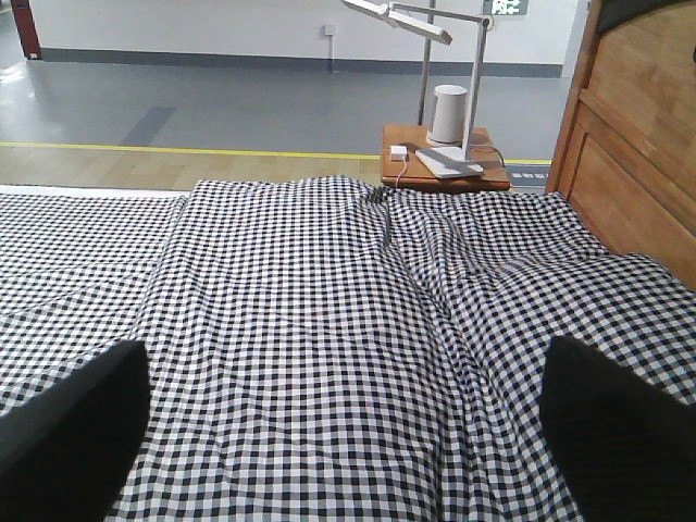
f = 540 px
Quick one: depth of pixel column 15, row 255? 125.5 cm
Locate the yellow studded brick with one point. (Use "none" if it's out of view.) none
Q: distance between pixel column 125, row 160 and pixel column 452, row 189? 208.8 cm
